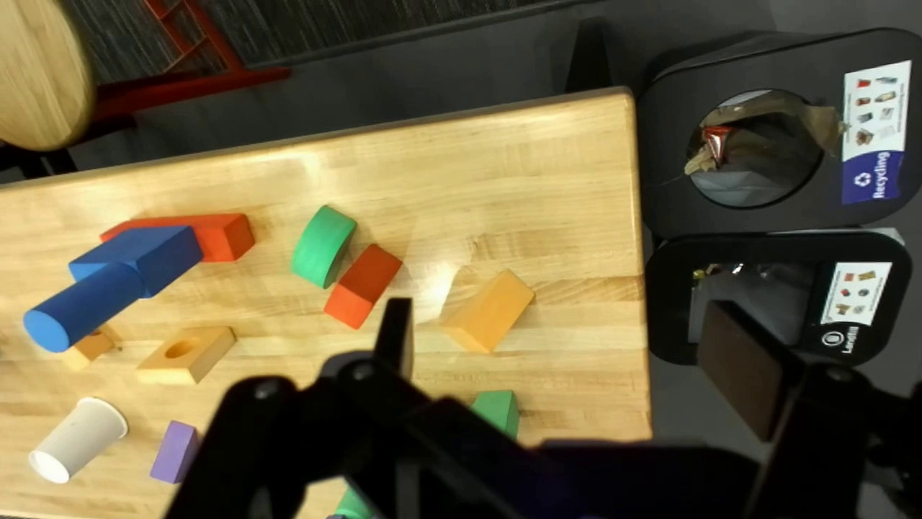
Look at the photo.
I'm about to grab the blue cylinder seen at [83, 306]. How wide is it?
Something like 3.7 centimetres.
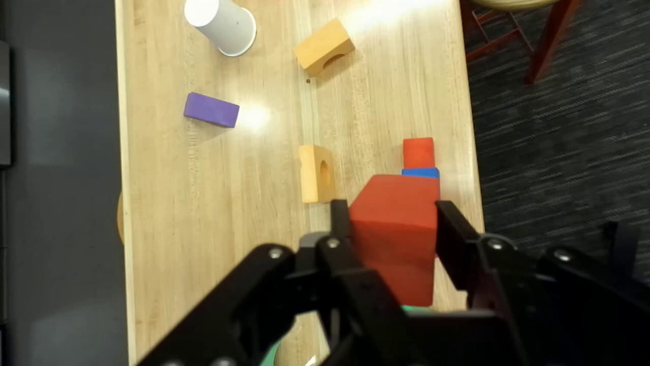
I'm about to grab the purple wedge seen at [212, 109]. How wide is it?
Something like 4.0 centimetres.
